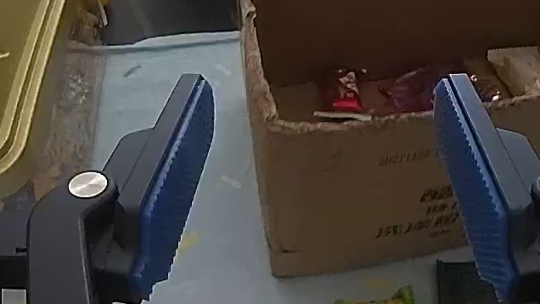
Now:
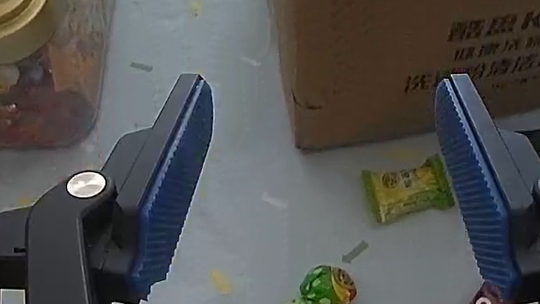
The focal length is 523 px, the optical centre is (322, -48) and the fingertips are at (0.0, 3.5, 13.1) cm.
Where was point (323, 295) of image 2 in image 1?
out of view
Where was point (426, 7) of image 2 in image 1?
[397, 177]
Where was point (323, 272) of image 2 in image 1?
out of view
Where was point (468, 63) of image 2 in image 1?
[441, 213]
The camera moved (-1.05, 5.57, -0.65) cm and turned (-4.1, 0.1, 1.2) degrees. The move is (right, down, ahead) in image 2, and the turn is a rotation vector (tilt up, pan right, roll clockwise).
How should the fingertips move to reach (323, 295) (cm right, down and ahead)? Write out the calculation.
Same point in image 1: out of view, so can't triangulate
Estimated depth ≈ 19.5 cm
Right of the camera ≈ 0.0 cm
Down from the camera ≈ 15.2 cm
From the fingertips = (right, down, depth) - fingertips = (0.0, 15.2, 19.5) - (0.0, 3.5, 13.1) = (0.0, 11.7, 6.4) cm
Would the fingertips close on that exact spot? no
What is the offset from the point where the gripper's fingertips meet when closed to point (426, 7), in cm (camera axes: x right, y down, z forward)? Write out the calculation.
Same point in image 1: (397, 177)
Lens distortion: too large to triangulate
Estimated depth ≈ 20.8 cm
Right of the camera = (x - centre x) × depth / focal length = (426 - 322) × 20.8 / 523 = 4.1 cm
Down from the camera = (y - centre y) × depth / focal length = (7 - (-48)) × 20.8 / 523 = 2.2 cm
From the fingertips = (right, down, depth) - fingertips = (4.1, 2.2, 20.8) - (0.0, 3.5, 13.1) = (4.1, -1.3, 7.7) cm
Would the fingertips close on that exact spot? no
